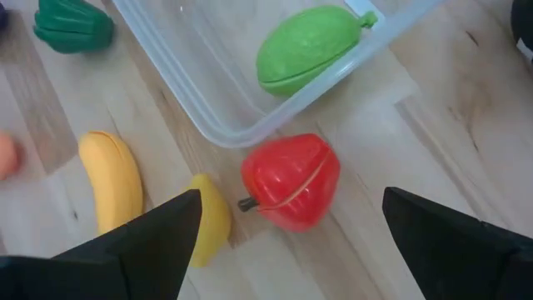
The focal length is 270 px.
> If the image were rotated 90 degrees counterclockwise, would the red fruit @ (291, 180) be above or below the yellow fruit @ (211, 218)?
a. above
b. below
a
> After rotating this photo by 180 degrees, is the yellow fruit @ (211, 218) to the right or left of the red fruit @ (291, 180)?
a. right
b. left
a
